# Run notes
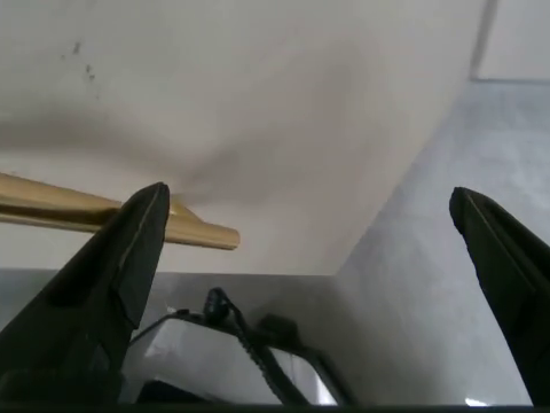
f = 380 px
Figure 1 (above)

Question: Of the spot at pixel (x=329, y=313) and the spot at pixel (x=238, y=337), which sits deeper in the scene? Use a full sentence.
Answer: Seen from the camera, of the spot at pixel (x=329, y=313) and the spot at pixel (x=238, y=337) the further one is the spot at pixel (x=329, y=313).

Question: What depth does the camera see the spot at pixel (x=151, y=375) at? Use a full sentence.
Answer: Along the camera's viewing axis, the spot at pixel (x=151, y=375) is 55.5 cm out.

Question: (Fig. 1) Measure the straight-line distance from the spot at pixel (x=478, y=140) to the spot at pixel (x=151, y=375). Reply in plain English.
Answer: Straight-line distance, the spot at pixel (x=478, y=140) to the spot at pixel (x=151, y=375): 67.2 cm.

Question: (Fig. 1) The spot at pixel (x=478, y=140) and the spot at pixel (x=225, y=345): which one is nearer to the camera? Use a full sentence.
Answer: Weighing the spot at pixel (x=478, y=140) against the spot at pixel (x=225, y=345) for camera distance, the nearer is the spot at pixel (x=225, y=345).

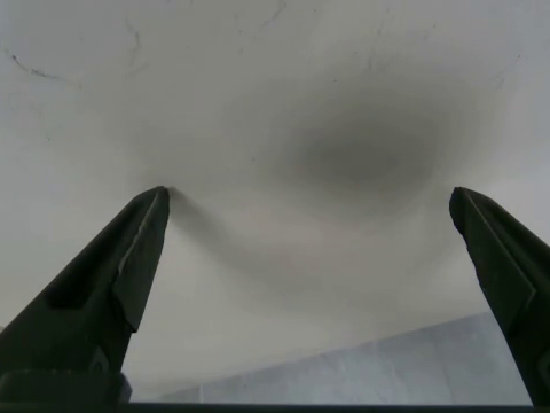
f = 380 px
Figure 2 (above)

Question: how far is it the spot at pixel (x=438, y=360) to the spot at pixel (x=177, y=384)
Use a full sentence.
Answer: The distance from the spot at pixel (x=438, y=360) to the spot at pixel (x=177, y=384) is 39.0 cm.

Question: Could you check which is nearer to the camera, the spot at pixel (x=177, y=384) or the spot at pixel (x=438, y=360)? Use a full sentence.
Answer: Of the spot at pixel (x=177, y=384) and the spot at pixel (x=438, y=360), the lower depth value goes to the spot at pixel (x=177, y=384).

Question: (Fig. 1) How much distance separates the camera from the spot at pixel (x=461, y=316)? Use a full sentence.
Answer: The spot at pixel (x=461, y=316) sits 62.6 cm from the camera.

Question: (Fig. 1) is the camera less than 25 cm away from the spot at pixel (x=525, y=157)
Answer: No.

